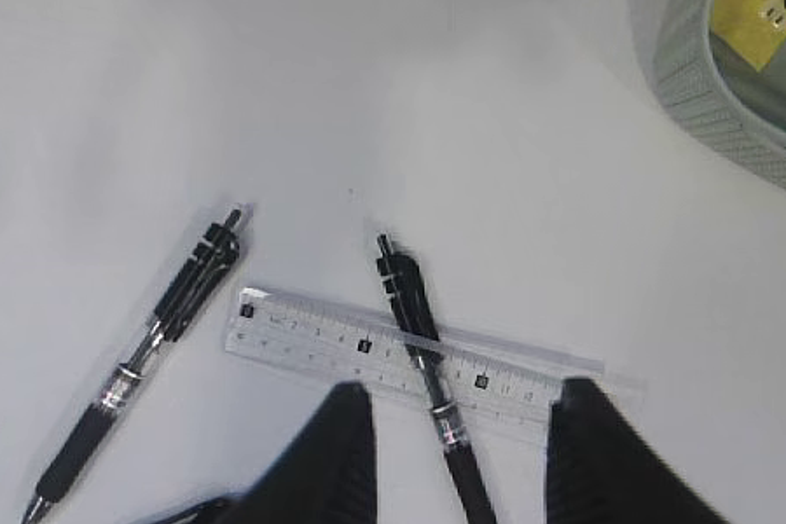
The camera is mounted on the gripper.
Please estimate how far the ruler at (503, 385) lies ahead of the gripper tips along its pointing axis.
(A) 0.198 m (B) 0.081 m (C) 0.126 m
(A)
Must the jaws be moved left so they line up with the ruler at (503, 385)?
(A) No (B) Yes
(A)
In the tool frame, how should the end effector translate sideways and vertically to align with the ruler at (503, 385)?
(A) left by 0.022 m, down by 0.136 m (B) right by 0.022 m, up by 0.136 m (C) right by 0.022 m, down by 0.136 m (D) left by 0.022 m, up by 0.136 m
(C)
